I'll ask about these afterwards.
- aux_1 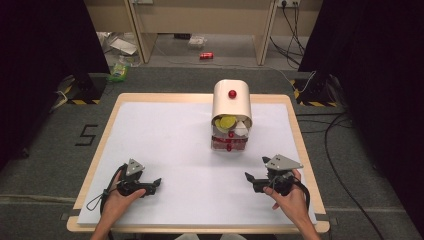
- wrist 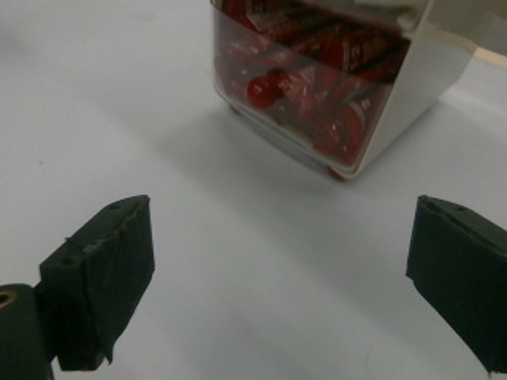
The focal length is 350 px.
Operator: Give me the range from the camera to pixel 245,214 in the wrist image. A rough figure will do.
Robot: The camera is 21 cm from pixel 245,214 in the wrist image.
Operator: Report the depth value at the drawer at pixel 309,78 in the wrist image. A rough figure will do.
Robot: I'd estimate 18 cm.
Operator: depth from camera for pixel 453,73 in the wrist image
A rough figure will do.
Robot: Looks like 25 cm.
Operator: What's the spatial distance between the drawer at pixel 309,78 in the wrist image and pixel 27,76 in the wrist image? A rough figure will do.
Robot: That's roughly 24 cm.
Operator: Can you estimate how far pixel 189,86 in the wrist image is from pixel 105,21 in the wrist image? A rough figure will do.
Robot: Approximately 14 cm.
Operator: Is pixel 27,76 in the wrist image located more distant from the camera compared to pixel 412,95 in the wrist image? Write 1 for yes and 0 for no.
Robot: 1
